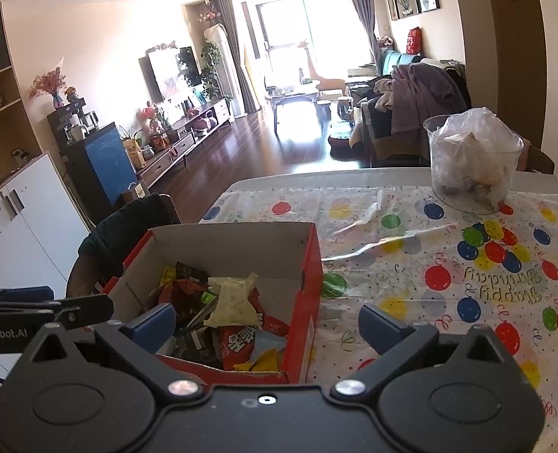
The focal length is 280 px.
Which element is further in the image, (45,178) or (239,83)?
(239,83)

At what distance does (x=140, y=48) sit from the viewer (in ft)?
8.57

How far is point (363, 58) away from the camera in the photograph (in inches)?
152.77

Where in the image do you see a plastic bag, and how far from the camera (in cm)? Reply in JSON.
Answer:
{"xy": [472, 156], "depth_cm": 40.4}

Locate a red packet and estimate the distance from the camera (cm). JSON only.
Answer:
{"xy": [239, 341], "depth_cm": 32.7}

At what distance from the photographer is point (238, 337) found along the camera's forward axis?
330 mm

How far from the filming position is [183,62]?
3.48 m

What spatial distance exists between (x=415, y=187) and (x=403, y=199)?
61 millimetres

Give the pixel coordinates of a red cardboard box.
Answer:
(310,282)

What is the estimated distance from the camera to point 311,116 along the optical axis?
3.77 m

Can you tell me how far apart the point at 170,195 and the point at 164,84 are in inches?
65.15

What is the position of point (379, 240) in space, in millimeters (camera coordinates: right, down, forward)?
(173, 23, 467)

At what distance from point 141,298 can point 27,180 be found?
1.68m

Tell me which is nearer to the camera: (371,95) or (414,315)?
(414,315)

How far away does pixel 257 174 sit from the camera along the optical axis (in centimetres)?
266.7

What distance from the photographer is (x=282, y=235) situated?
15.31 inches

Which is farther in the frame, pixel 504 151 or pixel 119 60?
pixel 119 60

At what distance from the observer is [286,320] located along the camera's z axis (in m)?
0.37

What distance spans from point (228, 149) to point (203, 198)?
120.8cm

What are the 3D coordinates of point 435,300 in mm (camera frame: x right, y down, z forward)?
(220, 101, 344)

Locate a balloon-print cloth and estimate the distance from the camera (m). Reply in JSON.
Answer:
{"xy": [445, 255], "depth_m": 0.405}

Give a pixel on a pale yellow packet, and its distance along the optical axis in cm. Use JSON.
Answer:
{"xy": [234, 303], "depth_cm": 32.2}
